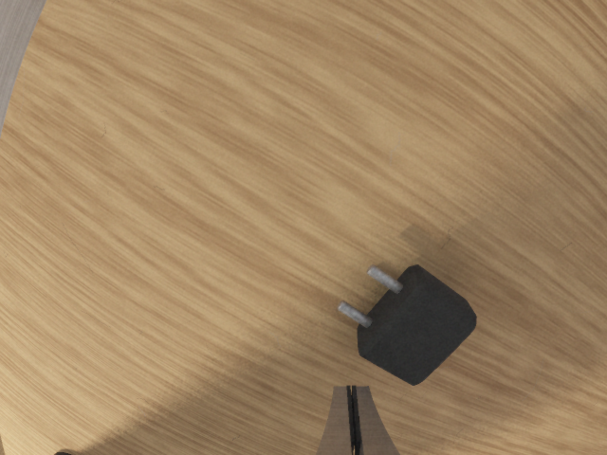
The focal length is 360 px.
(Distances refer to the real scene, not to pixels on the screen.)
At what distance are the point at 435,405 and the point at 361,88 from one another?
15.6cm

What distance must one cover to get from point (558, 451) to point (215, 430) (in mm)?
226

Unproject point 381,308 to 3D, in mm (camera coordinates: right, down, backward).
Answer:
(31, 32, -140)

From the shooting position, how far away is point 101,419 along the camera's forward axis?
19.9 centimetres

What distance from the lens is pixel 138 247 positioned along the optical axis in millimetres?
156

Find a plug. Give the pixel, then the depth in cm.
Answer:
[412, 324], 12.5 cm

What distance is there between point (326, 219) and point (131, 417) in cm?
17.9

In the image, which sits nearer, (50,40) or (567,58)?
(567,58)

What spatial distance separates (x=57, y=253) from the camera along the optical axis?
0.164 meters

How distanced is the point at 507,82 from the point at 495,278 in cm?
8.3

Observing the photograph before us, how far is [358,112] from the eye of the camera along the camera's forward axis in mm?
130

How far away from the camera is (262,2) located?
0.122m

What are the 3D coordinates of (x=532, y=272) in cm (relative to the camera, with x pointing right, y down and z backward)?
(10.2, 2.0, -13.9)

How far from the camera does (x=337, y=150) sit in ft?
0.442

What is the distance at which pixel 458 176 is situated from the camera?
0.132 m

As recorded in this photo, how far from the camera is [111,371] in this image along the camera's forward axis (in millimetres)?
182
